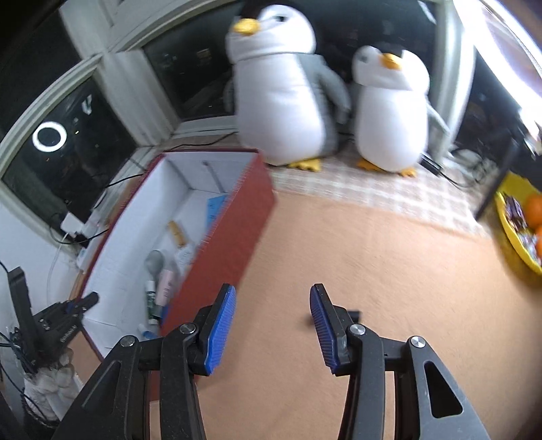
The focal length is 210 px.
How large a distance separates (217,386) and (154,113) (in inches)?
25.40

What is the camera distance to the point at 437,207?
0.825 ft

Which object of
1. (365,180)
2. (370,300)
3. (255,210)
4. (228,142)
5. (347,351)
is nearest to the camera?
(347,351)

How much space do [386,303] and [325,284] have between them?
0.263 ft

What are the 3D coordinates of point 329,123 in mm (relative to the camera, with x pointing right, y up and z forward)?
(91, 174, 286)

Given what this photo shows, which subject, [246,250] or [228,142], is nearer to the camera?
[246,250]

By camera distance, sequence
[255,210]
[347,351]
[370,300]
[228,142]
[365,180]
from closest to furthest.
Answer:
[347,351] < [370,300] < [255,210] < [365,180] < [228,142]

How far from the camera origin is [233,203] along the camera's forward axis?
0.211 metres

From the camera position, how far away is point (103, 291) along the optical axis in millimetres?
239

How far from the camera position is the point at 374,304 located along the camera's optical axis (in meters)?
0.214

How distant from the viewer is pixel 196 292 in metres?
0.185

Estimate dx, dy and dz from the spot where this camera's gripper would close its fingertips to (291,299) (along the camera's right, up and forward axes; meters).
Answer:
(0.023, -0.041, 0.112)

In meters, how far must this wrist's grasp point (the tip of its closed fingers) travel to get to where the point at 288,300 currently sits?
0.122

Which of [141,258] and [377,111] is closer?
[377,111]

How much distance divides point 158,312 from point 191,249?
10.6 centimetres

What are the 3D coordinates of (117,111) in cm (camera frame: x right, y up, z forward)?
(-43.9, 35.1, 39.1)

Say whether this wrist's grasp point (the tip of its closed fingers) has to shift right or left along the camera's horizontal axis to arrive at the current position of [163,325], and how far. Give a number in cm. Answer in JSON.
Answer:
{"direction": "left", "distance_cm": 9.3}

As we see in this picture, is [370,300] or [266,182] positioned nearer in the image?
[370,300]

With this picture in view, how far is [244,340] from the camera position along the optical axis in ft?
0.744

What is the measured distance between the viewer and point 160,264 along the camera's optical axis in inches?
11.90

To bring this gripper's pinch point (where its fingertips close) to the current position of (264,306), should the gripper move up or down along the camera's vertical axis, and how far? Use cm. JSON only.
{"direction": "down", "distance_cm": 5.1}

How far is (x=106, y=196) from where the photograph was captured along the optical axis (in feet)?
1.443

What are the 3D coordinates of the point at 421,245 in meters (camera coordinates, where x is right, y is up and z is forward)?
(0.205, -0.015, 0.232)

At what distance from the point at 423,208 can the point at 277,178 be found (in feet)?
0.805

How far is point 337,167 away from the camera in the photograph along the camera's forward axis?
0.333m

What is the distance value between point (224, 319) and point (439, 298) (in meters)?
0.258

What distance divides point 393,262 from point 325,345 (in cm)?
20.4
